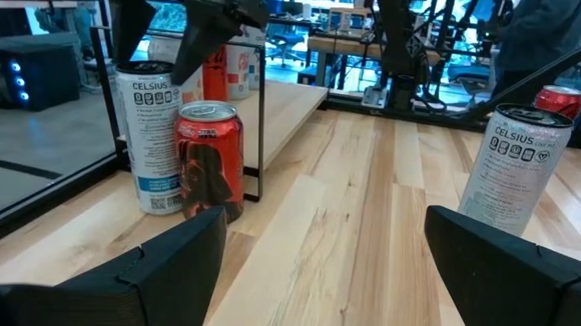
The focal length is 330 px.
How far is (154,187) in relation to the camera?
34.3 cm

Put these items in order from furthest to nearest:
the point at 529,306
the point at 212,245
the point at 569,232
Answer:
the point at 569,232 → the point at 212,245 → the point at 529,306

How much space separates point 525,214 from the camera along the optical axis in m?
0.280

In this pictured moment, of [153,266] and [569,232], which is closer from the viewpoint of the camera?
[153,266]

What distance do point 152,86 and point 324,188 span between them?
253mm

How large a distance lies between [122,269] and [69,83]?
3706mm

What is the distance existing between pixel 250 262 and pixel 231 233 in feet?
0.152

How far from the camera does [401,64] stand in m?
0.643

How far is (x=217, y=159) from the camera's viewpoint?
0.306m

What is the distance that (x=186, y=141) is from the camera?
0.985 feet

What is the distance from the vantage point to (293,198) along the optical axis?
422 millimetres

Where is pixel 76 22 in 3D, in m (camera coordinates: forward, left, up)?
(3.399, 2.228, 1.466)

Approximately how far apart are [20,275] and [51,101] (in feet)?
10.826

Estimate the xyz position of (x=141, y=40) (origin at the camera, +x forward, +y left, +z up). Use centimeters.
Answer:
(32.7, 14.9, 12.3)

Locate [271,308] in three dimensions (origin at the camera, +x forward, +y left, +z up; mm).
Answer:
(277, 16, -125)

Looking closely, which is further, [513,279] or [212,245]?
[212,245]

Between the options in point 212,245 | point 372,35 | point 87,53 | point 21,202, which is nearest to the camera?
point 212,245

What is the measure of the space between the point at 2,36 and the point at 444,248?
3854 mm

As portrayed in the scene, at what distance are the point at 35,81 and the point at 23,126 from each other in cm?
48.7

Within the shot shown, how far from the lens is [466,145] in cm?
63.9

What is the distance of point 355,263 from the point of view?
33.2cm

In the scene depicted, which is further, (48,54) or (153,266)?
(48,54)

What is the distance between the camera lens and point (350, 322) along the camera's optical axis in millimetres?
268
